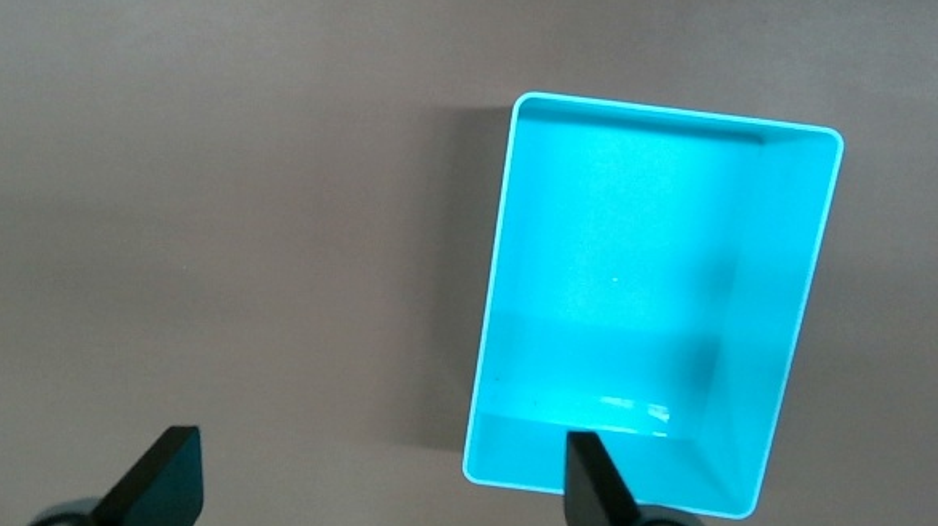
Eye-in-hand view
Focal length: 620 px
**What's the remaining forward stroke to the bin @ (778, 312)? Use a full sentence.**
The bin @ (778, 312) lies ahead of the gripper tips, along the gripper axis, by 293 millimetres.

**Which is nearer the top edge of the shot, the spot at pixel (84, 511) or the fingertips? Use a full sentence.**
The fingertips are closer to the top edge than the spot at pixel (84, 511).

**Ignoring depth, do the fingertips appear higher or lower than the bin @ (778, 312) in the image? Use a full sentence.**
In the image, the fingertips appear lower than the bin @ (778, 312).

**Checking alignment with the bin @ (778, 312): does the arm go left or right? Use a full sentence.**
In this image, the bin @ (778, 312) sits on the gripper's right.

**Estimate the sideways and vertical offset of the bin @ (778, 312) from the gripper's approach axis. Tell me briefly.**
You'd move 276 millimetres right and 47 millimetres down.

